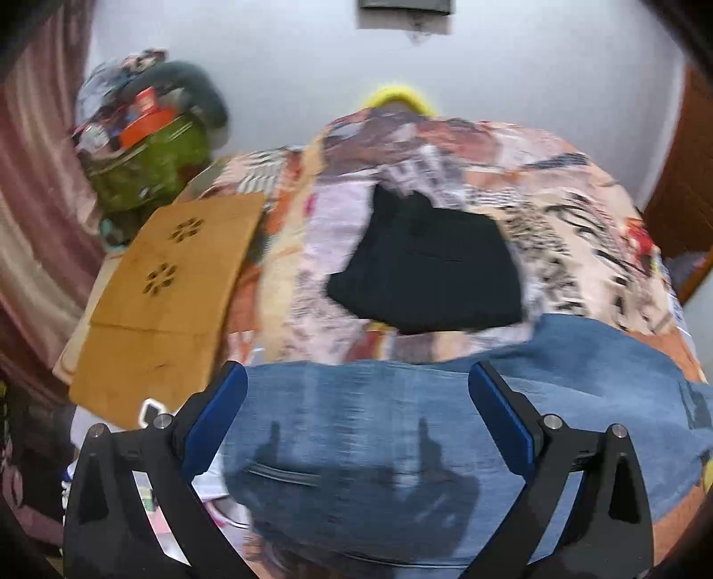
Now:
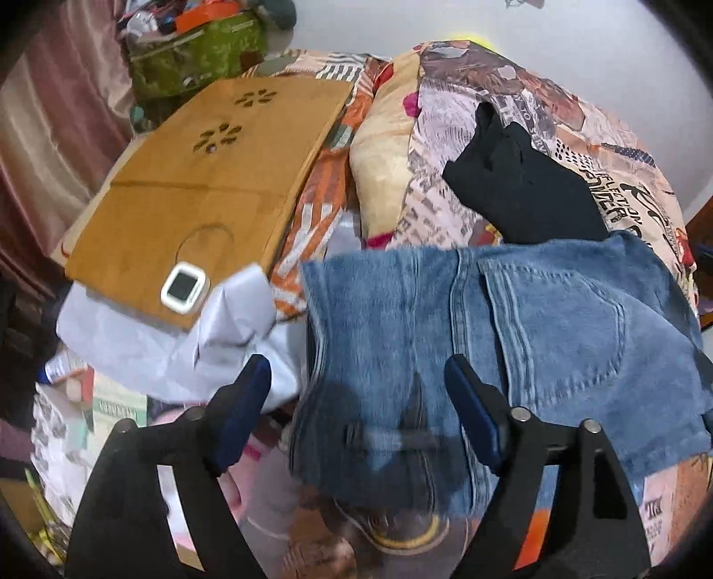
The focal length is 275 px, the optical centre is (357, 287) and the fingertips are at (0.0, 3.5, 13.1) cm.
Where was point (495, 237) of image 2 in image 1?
[384, 333]
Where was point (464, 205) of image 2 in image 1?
[349, 314]
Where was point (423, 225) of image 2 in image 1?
[298, 352]
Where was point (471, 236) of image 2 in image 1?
[349, 347]
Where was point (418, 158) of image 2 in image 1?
[307, 276]
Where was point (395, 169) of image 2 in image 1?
[281, 298]
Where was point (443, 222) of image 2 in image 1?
[315, 347]
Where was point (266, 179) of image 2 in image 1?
[197, 318]
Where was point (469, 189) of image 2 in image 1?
[351, 297]
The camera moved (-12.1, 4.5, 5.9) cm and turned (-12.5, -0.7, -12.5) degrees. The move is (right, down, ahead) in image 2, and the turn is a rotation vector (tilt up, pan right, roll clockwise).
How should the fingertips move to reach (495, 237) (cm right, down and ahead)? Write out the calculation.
Match in image 1: (384, 333)
Lens distortion: too large to triangulate
Depth ≈ 27.2 cm
Right of the camera ≈ 15.2 cm
Down from the camera ≈ -5.6 cm
From the fingertips = (right, down, depth) − fingertips = (15.2, -5.6, 27.2) − (0.0, 3.5, 13.1) = (15.2, -9.1, 14.1) cm
Would the fingertips close on that exact spot? no
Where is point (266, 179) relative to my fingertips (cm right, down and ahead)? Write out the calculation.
Match in image 1: (197, 318)
Lens distortion: too large to triangulate
Depth ≈ 28.9 cm
Right of the camera ≈ -10.6 cm
Down from the camera ≈ -12.6 cm
From the fingertips = (right, down, depth) − fingertips = (-10.6, -12.6, 28.9) − (0.0, 3.5, 13.1) = (-10.6, -16.1, 15.8) cm
Would the fingertips close on that exact spot? no
